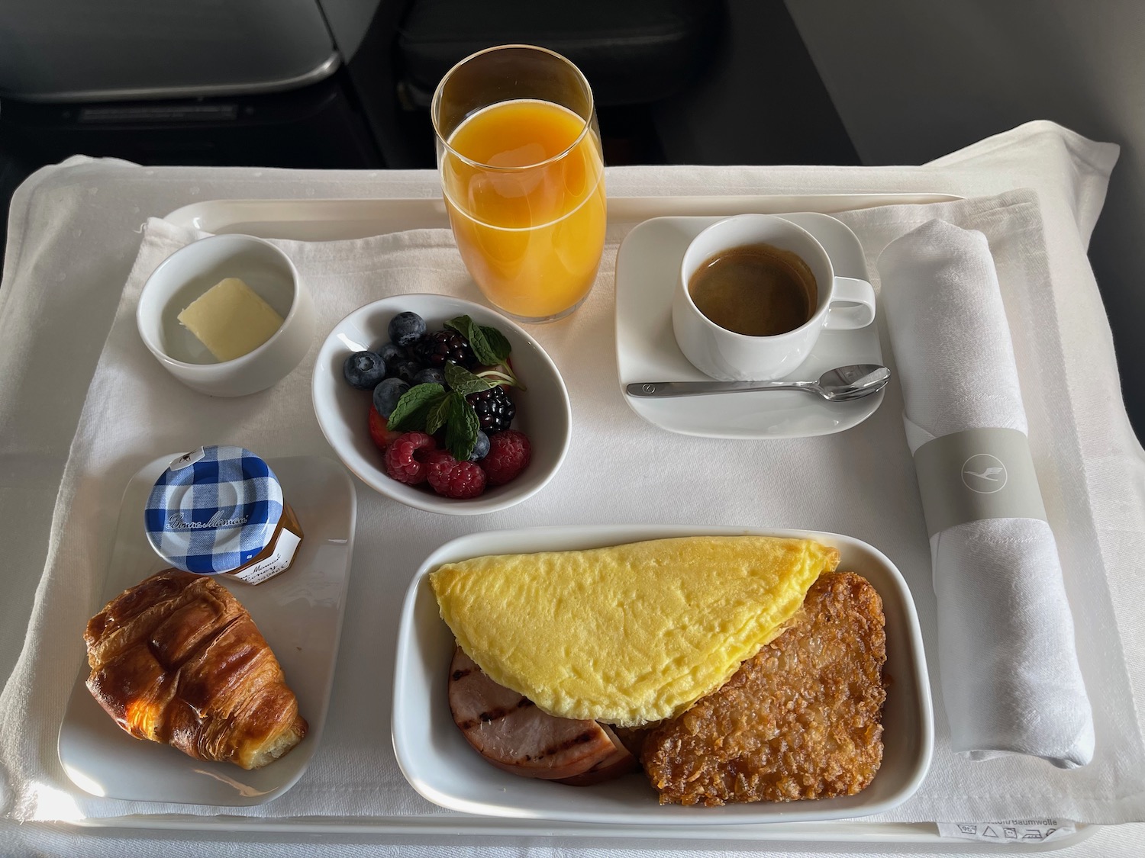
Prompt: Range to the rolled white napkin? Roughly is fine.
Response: 0.32 m

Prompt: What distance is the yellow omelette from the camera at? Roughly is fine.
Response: 0.32 m

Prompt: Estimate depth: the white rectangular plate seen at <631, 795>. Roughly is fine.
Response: 0.30 m

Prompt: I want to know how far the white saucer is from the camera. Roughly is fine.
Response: 0.38 m

